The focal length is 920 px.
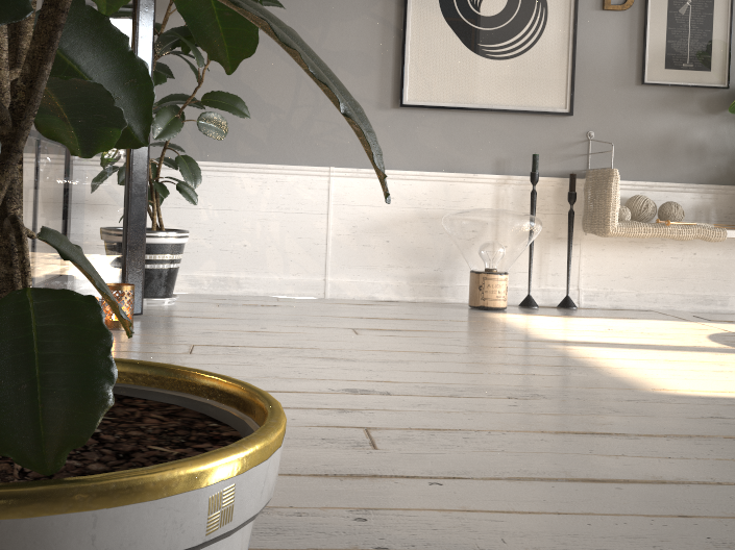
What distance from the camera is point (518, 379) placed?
2420mm

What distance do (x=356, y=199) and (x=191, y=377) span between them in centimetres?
355

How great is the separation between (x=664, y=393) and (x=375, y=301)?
1.96m

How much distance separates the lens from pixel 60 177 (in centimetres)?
290

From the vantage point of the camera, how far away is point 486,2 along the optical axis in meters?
4.21

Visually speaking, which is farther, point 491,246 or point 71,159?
point 491,246

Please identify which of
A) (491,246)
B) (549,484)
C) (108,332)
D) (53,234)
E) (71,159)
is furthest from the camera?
(491,246)

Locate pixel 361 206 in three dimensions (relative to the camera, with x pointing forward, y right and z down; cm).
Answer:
(423, -3, -31)

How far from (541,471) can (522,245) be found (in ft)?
8.07

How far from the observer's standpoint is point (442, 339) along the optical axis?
3.08 meters

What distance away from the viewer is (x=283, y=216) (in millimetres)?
4185

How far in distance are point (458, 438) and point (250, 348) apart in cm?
105

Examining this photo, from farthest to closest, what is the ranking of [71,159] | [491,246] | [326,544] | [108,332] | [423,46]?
1. [423,46]
2. [491,246]
3. [71,159]
4. [326,544]
5. [108,332]

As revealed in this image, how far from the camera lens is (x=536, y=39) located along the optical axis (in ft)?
14.0

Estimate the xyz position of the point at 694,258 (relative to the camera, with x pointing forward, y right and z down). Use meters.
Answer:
(4.46, 1.53, -0.08)

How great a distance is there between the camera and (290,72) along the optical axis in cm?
414

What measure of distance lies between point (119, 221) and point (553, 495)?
2056 millimetres

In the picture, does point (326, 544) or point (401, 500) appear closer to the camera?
point (326, 544)

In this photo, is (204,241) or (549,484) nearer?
(549,484)

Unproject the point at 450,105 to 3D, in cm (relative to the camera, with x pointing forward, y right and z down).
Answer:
(423, 38, -78)

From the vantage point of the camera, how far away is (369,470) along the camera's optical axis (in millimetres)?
1515

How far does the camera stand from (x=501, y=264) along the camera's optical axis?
398 cm

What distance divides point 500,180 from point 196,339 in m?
1.98
